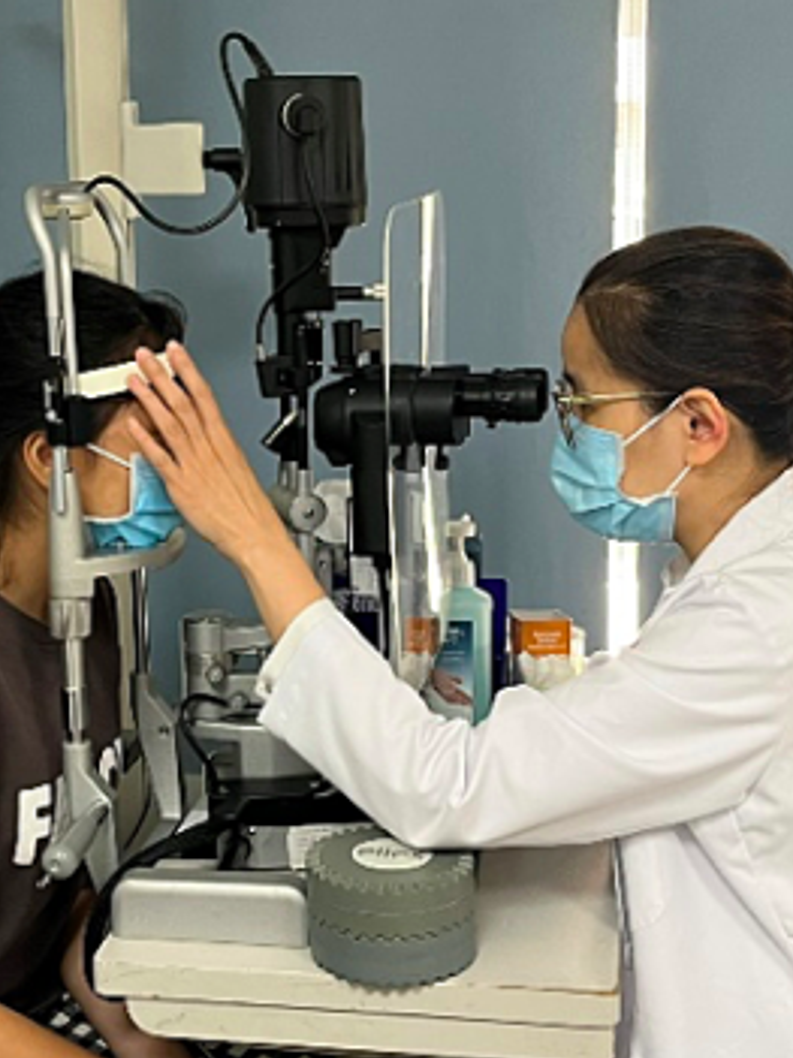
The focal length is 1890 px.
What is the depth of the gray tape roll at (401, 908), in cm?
125.2
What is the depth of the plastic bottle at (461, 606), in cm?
172.2
